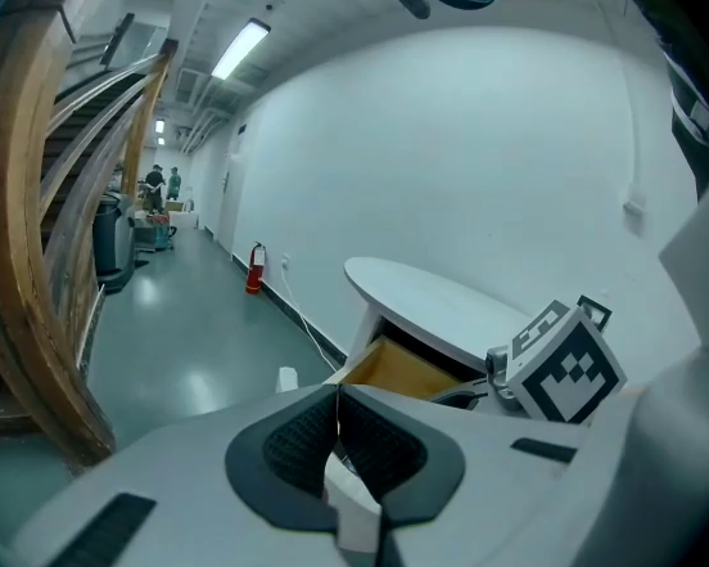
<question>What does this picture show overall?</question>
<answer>A wide-angle view from a gripper shows a white-walled corridor with a staircase on the left, a white table with a drawer, and people in the distance.</answer>
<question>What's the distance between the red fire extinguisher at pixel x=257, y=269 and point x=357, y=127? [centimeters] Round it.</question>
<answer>roughly 137 cm</answer>
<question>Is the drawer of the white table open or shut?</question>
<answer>It is open</answer>
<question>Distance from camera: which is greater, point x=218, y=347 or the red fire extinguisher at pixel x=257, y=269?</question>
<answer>the red fire extinguisher at pixel x=257, y=269</answer>
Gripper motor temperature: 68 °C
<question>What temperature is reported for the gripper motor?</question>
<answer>The gripper motor temperature is 68 °C.</answer>
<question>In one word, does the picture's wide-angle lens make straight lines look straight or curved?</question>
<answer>Curved</answer>
